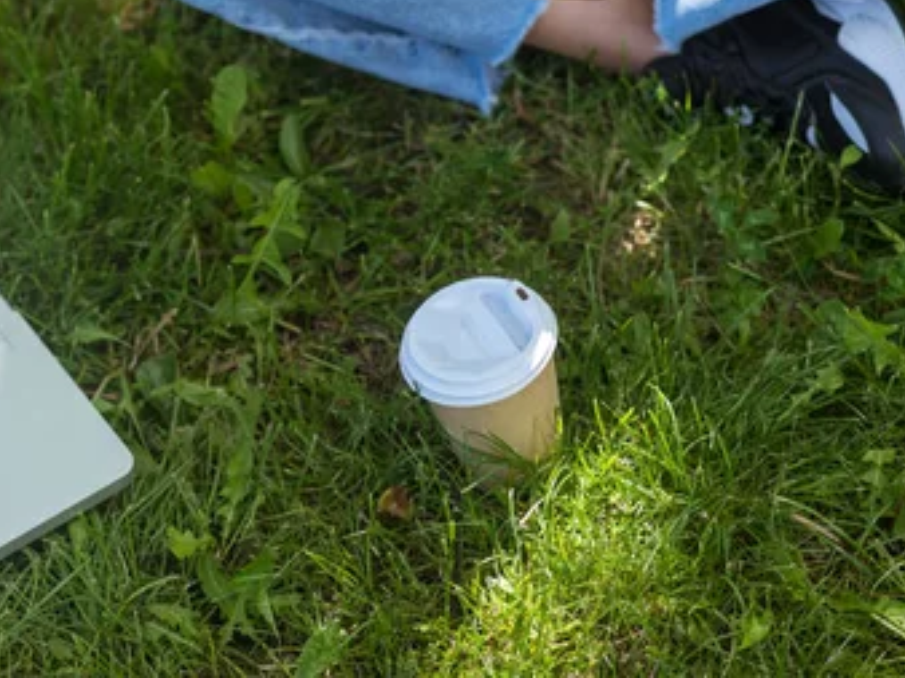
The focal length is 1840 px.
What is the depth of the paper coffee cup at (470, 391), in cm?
206.8
